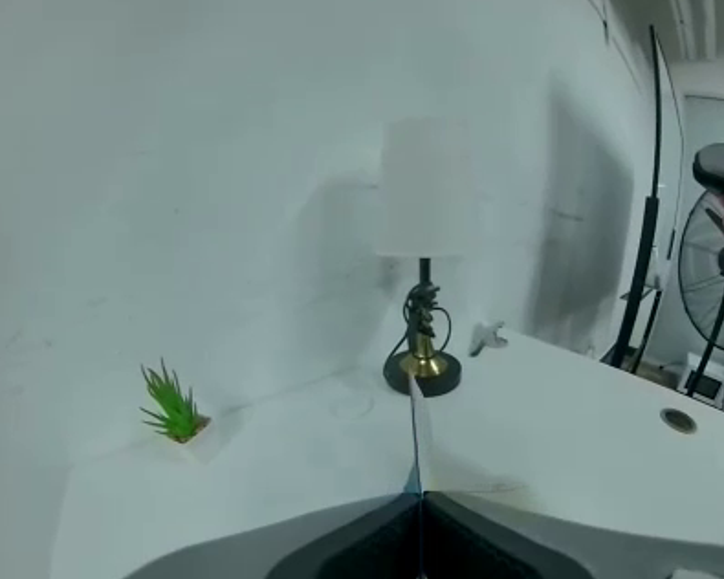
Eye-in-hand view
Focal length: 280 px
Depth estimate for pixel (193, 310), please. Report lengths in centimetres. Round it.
Approximately 36 centimetres.
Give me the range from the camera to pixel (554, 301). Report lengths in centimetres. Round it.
Its depth is about 90 centimetres.
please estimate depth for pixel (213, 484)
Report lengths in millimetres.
Approximately 257 millimetres.
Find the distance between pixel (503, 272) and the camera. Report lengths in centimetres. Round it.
Estimated at 69 centimetres.
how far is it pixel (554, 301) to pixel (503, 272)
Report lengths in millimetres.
About 421 millimetres.
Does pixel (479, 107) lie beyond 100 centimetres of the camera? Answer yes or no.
no
